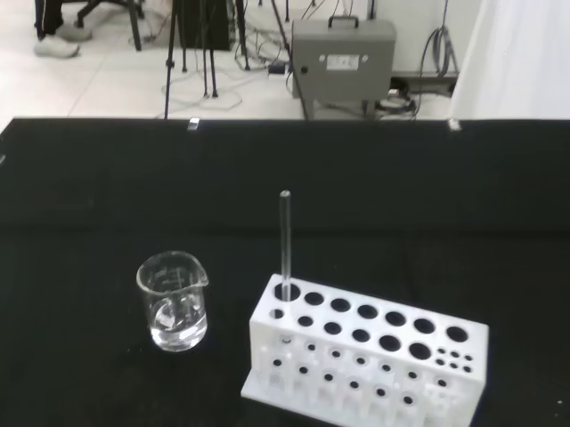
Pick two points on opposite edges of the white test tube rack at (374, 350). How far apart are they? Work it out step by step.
Physical size ≈ 22.7 cm
Edge pixels: (249, 335), (482, 392)
Size in the image = √((482 - 249)² + (392 - 335)²) = 240 px
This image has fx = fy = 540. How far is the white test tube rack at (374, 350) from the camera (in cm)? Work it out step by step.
Depth = focal length × physical size / size in the image = 540 × 22.7 / 240 = 51.1 cm
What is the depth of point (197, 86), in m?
2.89
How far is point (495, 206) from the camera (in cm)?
84.3
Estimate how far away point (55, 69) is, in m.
3.02
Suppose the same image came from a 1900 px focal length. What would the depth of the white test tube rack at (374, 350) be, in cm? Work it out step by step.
Depth = focal length × physical size / size in the image = 1900 × 22.7 / 240 = 179.7 cm
